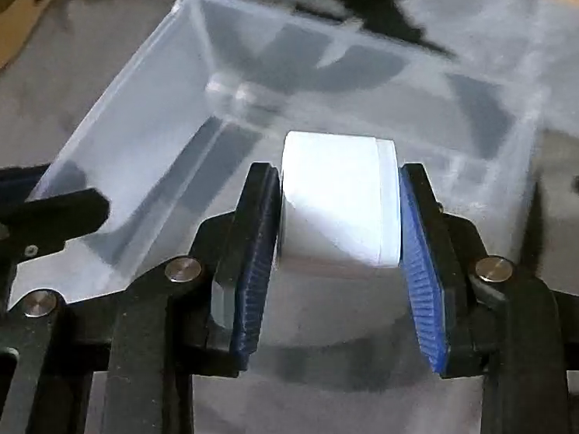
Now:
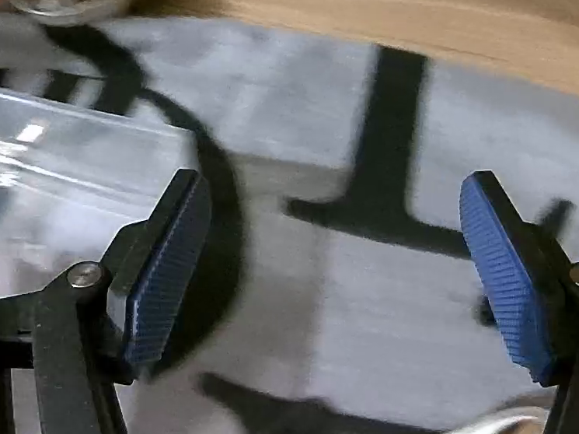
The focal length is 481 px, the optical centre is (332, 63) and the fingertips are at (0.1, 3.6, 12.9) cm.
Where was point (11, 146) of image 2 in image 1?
[257, 84]
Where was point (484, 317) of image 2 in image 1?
out of view
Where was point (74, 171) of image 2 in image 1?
[338, 121]
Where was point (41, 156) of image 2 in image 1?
[295, 100]
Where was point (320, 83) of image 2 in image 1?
out of view
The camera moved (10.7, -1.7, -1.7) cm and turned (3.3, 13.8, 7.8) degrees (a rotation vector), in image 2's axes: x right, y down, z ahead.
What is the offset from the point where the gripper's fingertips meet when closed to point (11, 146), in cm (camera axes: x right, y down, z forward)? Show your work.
Match in image 1: (257, 84)
Lens distortion: too large to triangulate
Estimated depth ≈ 24.2 cm
Right of the camera ≈ -19.6 cm
Down from the camera ≈ 5.0 cm
From the fingertips = (right, down, depth) − fingertips = (-19.6, 5.0, 24.2) − (0.1, 3.6, 12.9) = (-19.7, 1.4, 11.3) cm
Between the fingers? no
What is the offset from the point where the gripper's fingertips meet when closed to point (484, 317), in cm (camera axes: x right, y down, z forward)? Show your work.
Match in image 1: out of view, so can't triangulate
Estimated depth ≈ 22.4 cm
Right of the camera ≈ 8.2 cm
Down from the camera ≈ 13.7 cm
From the fingertips = (right, down, depth) − fingertips = (8.2, 13.7, 22.4) − (0.1, 3.6, 12.9) = (8.1, 10.1, 9.5) cm
Between the fingers? no
